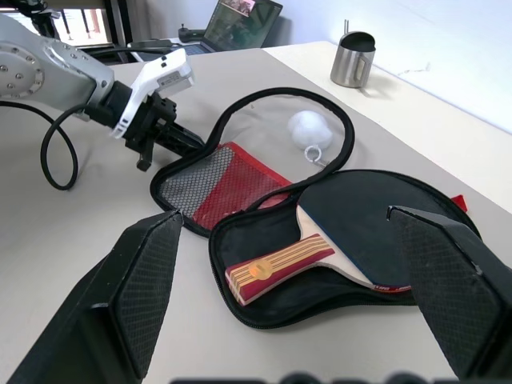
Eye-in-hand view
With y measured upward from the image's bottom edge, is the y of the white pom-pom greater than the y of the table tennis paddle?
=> yes
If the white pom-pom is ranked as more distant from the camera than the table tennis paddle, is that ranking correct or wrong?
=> correct
